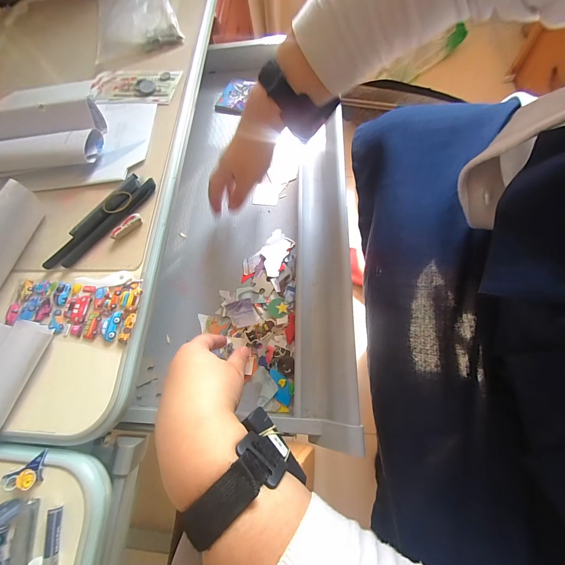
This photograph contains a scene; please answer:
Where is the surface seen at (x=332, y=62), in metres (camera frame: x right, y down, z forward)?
(0.046, -0.203, 0.255)

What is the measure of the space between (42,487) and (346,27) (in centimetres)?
46.8

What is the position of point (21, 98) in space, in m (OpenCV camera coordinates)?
(-0.416, -0.292, 0.441)

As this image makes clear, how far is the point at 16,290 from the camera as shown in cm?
31.0

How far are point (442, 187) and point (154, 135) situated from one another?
378mm

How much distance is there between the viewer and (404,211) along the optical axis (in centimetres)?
35.1

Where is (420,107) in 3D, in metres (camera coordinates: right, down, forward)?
(0.197, -0.248, 0.394)

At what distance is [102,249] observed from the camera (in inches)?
12.42

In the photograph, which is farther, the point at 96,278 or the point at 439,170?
the point at 439,170

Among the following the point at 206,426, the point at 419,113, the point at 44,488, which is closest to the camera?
the point at 206,426

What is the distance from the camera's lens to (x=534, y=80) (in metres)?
1.070

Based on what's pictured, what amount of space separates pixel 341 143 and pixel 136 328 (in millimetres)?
334

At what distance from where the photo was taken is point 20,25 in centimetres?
56.7

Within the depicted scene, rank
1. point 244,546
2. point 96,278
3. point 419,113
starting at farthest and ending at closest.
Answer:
point 419,113
point 96,278
point 244,546

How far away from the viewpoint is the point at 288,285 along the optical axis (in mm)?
409

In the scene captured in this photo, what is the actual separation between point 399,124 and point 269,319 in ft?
1.066

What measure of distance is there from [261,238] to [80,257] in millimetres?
238

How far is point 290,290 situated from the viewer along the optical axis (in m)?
0.404

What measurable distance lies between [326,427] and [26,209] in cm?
40.0

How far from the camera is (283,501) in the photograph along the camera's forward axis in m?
0.166

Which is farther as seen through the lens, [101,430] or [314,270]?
[314,270]

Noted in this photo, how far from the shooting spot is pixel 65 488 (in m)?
0.236

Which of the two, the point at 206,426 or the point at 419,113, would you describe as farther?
the point at 419,113
